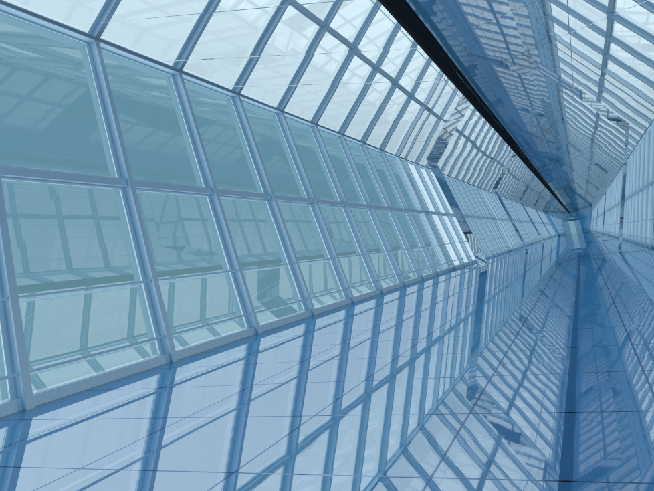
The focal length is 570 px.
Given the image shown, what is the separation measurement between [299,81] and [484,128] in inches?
237

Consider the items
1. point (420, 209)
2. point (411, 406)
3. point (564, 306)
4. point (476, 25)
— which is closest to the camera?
point (411, 406)

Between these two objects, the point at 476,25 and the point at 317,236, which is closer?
the point at 476,25

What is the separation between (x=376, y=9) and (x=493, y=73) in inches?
163

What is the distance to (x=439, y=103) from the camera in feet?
37.0

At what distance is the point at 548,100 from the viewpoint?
1254cm

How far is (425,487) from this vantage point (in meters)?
2.79

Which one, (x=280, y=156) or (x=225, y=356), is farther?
(x=280, y=156)

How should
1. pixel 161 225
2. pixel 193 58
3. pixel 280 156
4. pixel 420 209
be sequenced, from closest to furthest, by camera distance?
pixel 193 58 → pixel 420 209 → pixel 280 156 → pixel 161 225

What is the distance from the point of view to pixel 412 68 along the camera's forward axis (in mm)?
8591

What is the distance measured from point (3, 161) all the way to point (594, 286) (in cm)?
5352

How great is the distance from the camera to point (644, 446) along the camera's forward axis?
2922 millimetres

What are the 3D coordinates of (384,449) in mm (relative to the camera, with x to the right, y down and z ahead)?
(293, 989, 3340)

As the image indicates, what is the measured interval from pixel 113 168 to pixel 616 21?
45304 millimetres

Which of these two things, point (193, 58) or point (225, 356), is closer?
point (225, 356)

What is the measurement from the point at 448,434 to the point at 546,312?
4.79 m

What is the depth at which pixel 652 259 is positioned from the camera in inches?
585

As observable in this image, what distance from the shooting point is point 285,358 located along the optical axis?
662cm

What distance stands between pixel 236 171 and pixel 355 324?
1290 inches

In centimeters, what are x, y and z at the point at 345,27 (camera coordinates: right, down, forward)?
(23, -266, 670)

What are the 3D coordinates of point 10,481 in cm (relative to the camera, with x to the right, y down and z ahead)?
(-172, 122, 362)

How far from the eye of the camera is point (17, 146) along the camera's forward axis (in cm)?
5088

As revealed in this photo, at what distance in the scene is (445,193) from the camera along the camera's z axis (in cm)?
2298
